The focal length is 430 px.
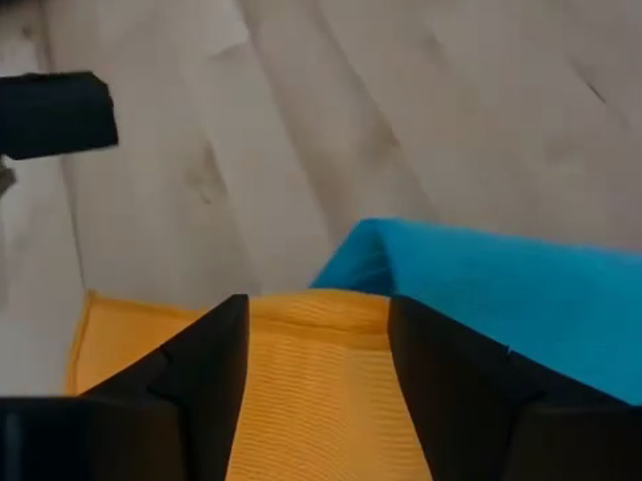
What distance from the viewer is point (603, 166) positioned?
0.21 m

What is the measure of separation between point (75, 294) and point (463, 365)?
0.22 m

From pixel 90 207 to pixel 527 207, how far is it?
233mm

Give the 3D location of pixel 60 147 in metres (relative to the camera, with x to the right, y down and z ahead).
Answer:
(-0.073, -0.026, 0.116)

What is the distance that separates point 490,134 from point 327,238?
9.6 cm

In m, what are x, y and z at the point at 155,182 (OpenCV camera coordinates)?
(-0.095, -0.034, 0.243)

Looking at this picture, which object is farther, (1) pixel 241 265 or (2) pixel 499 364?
(1) pixel 241 265

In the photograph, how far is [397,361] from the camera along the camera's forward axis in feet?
0.33

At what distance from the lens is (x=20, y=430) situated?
0.03 m

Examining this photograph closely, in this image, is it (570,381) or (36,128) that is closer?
(570,381)

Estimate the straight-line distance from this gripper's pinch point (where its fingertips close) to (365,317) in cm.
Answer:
6.3

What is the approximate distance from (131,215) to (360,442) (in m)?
0.17

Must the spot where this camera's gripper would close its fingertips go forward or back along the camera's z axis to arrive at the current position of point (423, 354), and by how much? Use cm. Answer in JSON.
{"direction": "back", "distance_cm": 2.2}

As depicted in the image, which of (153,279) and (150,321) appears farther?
(153,279)

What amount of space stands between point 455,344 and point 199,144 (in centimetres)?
20.6

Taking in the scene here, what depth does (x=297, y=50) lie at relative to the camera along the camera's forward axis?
0.26m

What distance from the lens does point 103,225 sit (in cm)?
23.8

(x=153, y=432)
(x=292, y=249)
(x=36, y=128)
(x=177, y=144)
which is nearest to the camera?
(x=153, y=432)

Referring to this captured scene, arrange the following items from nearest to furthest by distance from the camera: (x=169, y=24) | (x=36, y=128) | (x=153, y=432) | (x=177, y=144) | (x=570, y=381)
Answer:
(x=153, y=432) < (x=570, y=381) < (x=36, y=128) < (x=177, y=144) < (x=169, y=24)

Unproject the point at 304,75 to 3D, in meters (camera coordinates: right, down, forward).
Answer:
(-0.010, -0.096, 0.252)

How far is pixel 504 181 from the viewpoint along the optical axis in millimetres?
212

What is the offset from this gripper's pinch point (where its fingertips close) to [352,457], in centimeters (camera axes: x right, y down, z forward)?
(1.0, 5.9, 4.8)

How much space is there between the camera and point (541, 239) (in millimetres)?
200

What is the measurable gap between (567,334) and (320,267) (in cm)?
10.4

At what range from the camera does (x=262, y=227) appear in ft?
0.73

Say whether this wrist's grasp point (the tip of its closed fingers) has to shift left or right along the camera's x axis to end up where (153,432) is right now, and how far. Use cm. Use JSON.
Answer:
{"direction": "left", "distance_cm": 2.0}

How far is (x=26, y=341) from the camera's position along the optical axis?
8.67 inches
